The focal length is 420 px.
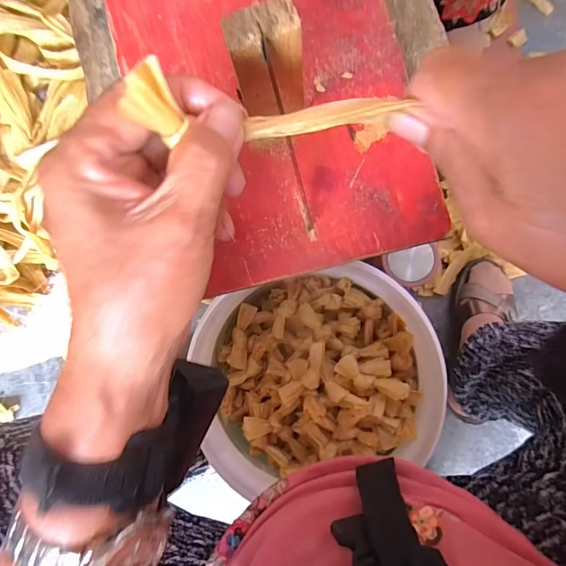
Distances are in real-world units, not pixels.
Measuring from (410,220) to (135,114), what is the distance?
15.7cm

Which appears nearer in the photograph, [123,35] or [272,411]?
[123,35]

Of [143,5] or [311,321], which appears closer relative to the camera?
[143,5]

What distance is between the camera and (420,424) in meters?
0.45

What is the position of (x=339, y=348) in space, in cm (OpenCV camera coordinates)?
(6.6, 7.7, 49.4)

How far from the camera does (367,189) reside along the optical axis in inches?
9.71

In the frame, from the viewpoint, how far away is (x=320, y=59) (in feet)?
0.84

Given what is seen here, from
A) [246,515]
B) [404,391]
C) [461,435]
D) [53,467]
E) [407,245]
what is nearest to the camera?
[53,467]

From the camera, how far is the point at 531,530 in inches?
11.52

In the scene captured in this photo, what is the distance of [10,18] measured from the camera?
56.1 centimetres

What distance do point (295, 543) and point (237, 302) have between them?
0.27 m

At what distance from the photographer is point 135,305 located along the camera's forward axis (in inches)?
6.01

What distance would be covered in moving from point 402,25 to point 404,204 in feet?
0.39

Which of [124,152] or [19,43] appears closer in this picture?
[124,152]

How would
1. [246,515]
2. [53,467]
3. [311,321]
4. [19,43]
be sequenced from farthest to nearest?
1. [19,43]
2. [311,321]
3. [246,515]
4. [53,467]

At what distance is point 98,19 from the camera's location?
284mm

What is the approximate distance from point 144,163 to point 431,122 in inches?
4.46

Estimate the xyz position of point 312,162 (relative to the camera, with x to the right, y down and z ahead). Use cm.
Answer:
(1.7, -7.2, 25.1)

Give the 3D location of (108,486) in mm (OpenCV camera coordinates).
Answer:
(-71, 82, 170)

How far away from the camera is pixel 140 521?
183 millimetres

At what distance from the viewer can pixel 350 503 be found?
0.32m

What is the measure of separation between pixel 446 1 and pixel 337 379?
0.47 metres

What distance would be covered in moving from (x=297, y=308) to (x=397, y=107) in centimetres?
35.8
